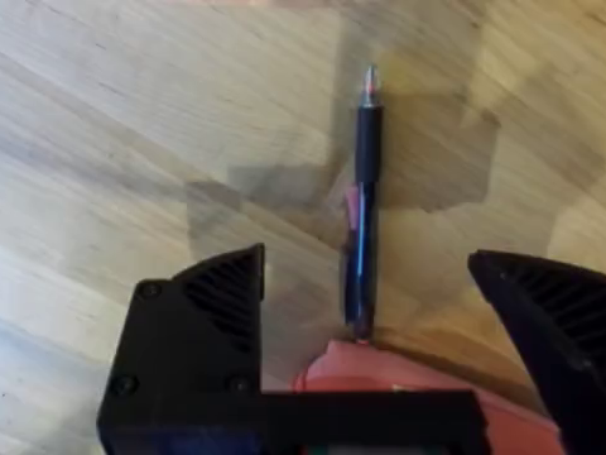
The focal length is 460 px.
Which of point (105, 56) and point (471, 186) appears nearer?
point (105, 56)

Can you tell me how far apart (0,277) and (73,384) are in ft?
0.261

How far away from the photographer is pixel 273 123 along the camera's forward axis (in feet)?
0.699

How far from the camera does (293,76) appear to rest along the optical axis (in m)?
0.206

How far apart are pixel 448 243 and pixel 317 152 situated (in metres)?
0.085

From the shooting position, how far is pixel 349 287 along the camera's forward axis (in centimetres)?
24.8

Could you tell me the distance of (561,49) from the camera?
0.211 metres

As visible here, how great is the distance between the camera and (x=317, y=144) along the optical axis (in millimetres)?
219

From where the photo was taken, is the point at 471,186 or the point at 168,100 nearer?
the point at 168,100

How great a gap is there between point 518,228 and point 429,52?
10.1 centimetres

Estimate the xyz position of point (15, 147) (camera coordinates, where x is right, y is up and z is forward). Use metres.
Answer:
(-0.135, 0.038, 0.206)

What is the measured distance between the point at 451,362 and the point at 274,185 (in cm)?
15.2

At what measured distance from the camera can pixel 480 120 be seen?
0.725 feet

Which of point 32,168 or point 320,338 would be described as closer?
point 32,168

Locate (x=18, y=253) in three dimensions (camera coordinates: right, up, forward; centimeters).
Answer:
(-14.8, -1.3, 22.8)

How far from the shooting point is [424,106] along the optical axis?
0.216 metres

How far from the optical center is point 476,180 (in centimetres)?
23.3

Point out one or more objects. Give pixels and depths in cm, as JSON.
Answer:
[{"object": "bag", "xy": [370, 370], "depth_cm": 25.2}]
